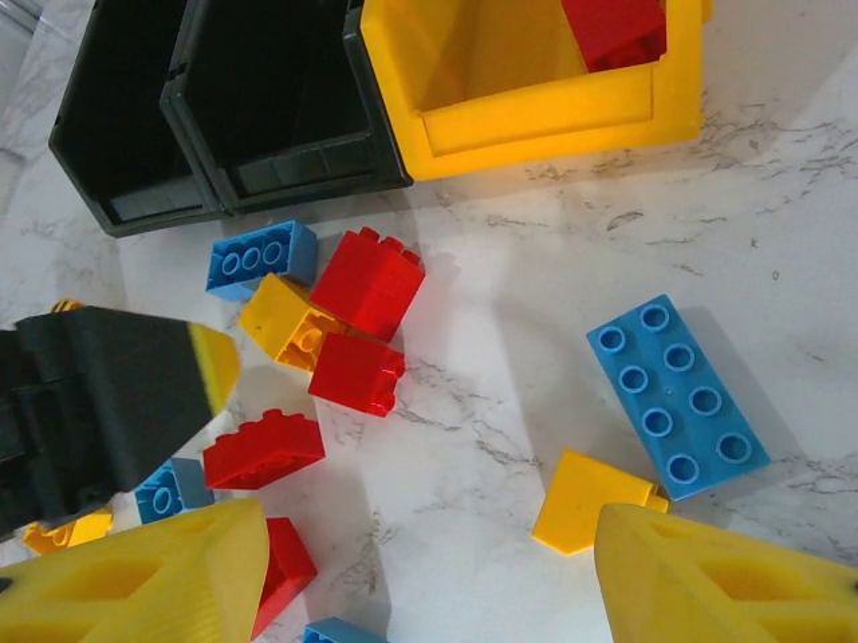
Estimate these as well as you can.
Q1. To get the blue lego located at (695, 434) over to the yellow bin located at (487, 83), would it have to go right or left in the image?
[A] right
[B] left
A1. B

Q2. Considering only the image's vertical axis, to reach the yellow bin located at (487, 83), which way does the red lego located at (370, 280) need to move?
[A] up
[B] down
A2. A

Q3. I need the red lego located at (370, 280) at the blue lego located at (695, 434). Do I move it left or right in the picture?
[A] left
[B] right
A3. B

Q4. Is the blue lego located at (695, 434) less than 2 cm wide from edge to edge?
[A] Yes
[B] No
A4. B

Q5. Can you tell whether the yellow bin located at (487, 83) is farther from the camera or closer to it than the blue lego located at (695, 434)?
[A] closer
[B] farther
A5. B

